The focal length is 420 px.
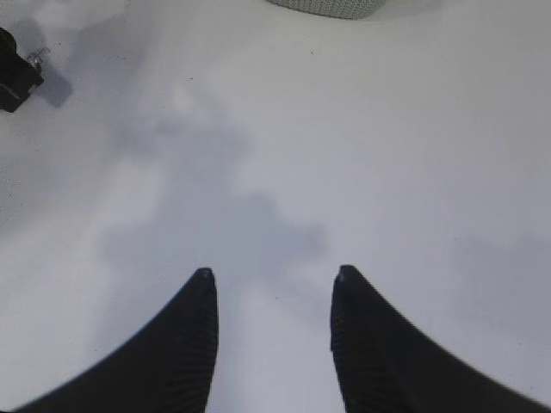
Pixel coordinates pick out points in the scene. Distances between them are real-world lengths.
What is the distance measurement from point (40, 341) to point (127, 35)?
258mm

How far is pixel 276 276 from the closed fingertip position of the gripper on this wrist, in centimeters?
20.2

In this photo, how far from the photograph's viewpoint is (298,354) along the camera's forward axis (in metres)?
0.304

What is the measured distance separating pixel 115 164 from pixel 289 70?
168mm

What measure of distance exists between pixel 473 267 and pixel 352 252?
0.094m

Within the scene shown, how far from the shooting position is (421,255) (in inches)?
12.99

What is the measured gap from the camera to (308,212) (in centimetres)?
33.6

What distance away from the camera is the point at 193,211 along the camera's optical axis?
332 millimetres

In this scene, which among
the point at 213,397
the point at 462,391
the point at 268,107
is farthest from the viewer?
the point at 268,107

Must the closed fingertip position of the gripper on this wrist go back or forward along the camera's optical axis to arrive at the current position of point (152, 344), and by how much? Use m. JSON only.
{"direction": "back", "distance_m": 0.042}

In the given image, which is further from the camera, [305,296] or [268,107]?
[268,107]

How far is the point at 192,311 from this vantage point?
91 millimetres

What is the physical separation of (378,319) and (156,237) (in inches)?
10.34

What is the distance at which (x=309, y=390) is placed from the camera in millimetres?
298

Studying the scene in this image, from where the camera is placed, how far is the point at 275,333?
1.009 feet

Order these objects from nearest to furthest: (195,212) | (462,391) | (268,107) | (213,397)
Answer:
(462,391) < (213,397) < (195,212) < (268,107)

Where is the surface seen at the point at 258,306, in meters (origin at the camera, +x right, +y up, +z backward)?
(-0.013, -0.086, -0.313)

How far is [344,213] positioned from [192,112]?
0.502 feet

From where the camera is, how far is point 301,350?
305mm

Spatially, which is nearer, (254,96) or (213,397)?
(213,397)

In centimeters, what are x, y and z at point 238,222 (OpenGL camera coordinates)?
(-3.0, -2.5, -33.1)

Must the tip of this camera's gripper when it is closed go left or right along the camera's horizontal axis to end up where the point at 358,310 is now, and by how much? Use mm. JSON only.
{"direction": "right", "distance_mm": 19}

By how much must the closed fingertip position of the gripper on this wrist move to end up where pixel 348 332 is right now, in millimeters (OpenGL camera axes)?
(18, -8, 21)

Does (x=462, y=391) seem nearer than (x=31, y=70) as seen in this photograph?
Yes

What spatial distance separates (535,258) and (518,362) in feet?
0.264

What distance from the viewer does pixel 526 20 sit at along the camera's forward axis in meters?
0.404

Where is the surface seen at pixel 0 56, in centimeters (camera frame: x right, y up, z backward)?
(-19.7, 9.5, -30.3)
